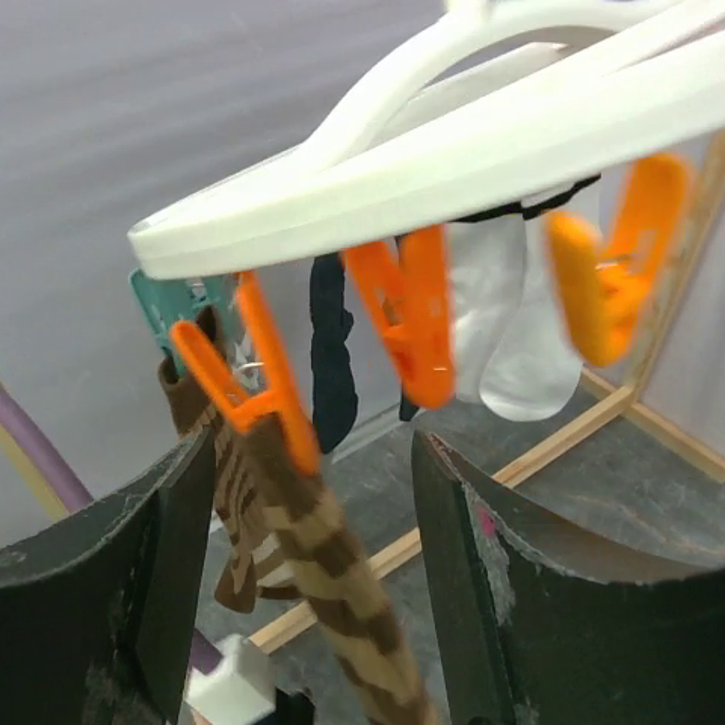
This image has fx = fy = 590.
Q1. After swapping the positions of the white sock at <500, 323> and the dark sock at <331, 354> in an editor, which side of the dark sock at <331, 354> is the white sock at <500, 323> on, left or right?
A1. left

Q2. If columns are counted from the image's left edge, is the white sock at <500, 323>'s column number minus the orange clip at <278, 396>'s negative or positive?
A2. positive

